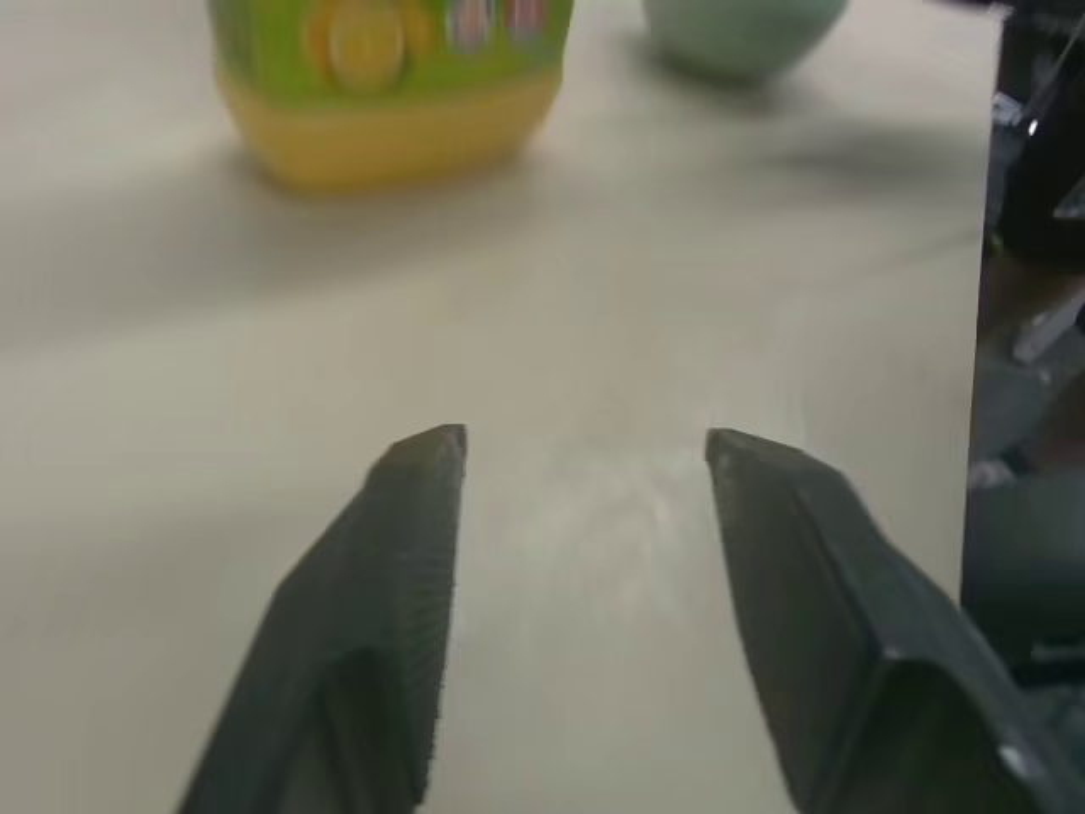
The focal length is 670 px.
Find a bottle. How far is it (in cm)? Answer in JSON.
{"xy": [351, 94], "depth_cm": 20.9}
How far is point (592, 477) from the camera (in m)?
0.169
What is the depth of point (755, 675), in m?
0.078
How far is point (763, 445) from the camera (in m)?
0.092
